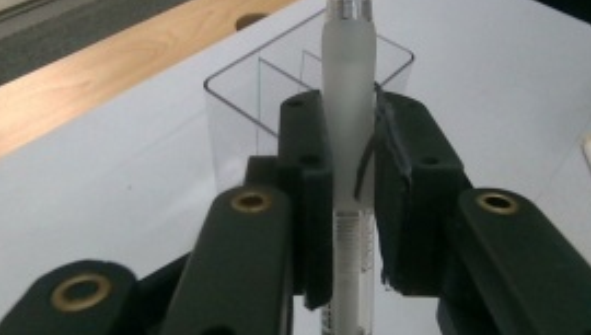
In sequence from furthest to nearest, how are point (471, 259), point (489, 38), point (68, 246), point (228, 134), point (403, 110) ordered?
point (489, 38)
point (68, 246)
point (228, 134)
point (403, 110)
point (471, 259)

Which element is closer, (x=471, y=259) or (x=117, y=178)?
(x=471, y=259)

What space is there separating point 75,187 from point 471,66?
35.4 cm

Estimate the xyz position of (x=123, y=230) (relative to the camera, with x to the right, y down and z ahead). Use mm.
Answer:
(-108, 40, 304)

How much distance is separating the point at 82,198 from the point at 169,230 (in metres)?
0.066

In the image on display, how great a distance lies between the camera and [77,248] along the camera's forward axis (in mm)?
295

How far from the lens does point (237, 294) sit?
60 mm

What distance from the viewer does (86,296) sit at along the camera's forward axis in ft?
0.212

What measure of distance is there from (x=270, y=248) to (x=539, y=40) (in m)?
0.509

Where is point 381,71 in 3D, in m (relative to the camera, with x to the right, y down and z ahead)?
(0.058, -0.064, 0.318)

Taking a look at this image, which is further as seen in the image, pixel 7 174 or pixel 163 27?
pixel 163 27

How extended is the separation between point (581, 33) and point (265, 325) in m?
0.565

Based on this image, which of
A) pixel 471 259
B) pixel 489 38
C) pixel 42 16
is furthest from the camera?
pixel 42 16

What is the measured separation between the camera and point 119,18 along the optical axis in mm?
1588

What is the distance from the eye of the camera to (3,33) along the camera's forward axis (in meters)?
1.494

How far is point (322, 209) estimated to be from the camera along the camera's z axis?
83 millimetres

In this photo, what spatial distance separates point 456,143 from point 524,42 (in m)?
0.186

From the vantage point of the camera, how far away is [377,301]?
0.280 m

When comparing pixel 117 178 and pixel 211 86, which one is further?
pixel 117 178

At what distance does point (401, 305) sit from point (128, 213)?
18.3 cm

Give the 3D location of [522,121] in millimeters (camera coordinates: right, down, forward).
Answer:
(193, -39, 396)

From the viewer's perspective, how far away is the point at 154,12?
1.627m

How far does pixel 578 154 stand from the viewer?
1.231ft
